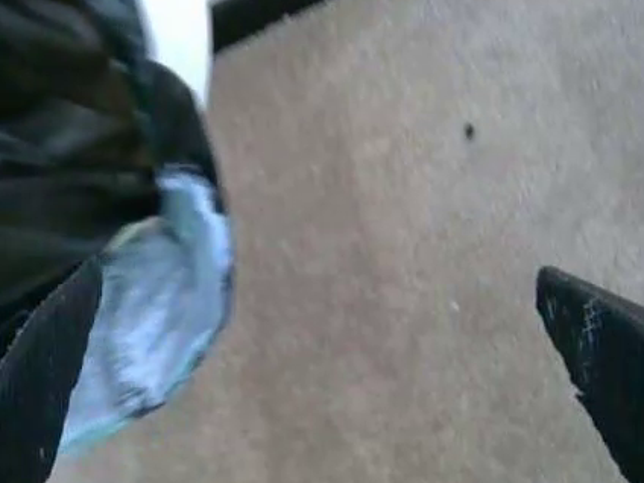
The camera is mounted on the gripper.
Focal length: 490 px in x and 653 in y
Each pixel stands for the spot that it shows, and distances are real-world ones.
Straight-line distance, the spot at pixel x=284, y=412 to the spot at pixel x=284, y=470: 37 mm.
From the viewpoint of this photo, the spot at pixel x=284, y=412 is 437 mm away.
In this image, the depth of the spot at pixel x=389, y=44 is roughly 538 mm.
